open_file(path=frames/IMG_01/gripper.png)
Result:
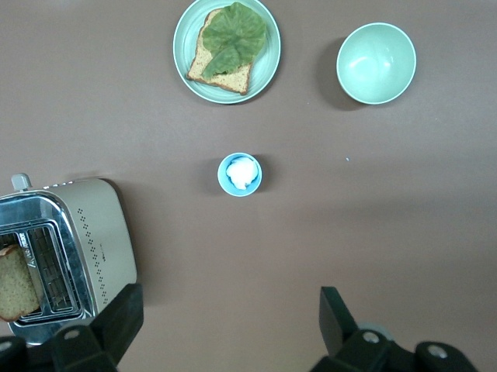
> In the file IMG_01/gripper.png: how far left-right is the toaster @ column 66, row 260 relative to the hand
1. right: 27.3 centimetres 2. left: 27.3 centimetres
2.
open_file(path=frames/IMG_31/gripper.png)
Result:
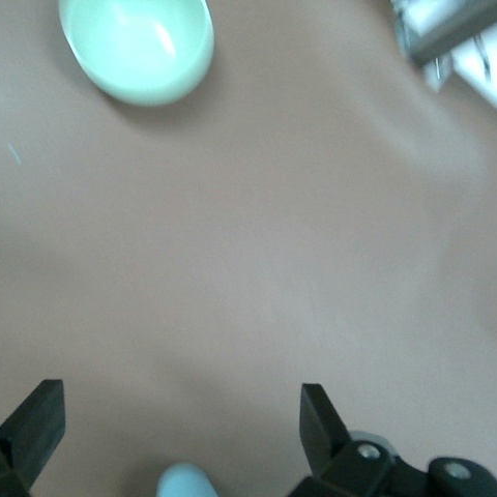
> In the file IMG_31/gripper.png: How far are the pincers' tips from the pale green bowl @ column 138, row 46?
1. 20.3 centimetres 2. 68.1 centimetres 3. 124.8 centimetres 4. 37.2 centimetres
4.
